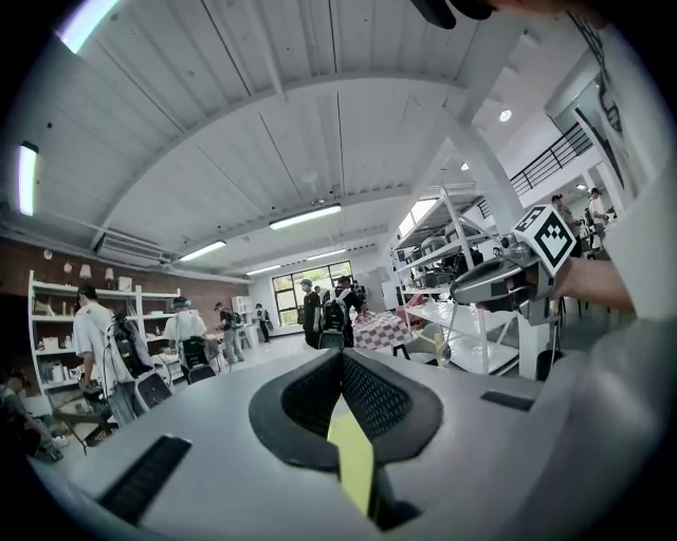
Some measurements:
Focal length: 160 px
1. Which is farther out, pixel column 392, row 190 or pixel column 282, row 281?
pixel column 282, row 281
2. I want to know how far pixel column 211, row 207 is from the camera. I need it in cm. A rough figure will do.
196
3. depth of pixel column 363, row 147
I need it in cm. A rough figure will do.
167
